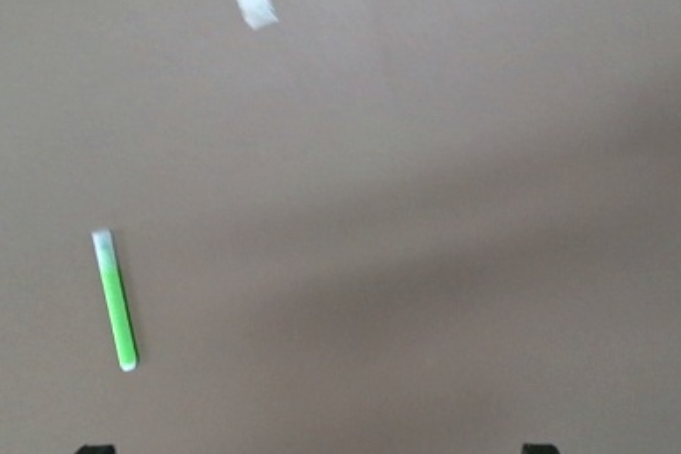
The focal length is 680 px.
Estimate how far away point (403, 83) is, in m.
0.570
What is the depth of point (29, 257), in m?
0.621
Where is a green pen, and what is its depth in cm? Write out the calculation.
Location: (102, 238)
Endpoints: (100, 229), (130, 370)
Apparent size = √((130 − 100)² + (370 − 229)²) = 144 px
Real size ≈ 13.5 cm
Distance = focal length × real size ÷ apparent size = 680 × 13.5 ÷ 144 = 63.8 cm
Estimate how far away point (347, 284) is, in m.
0.609
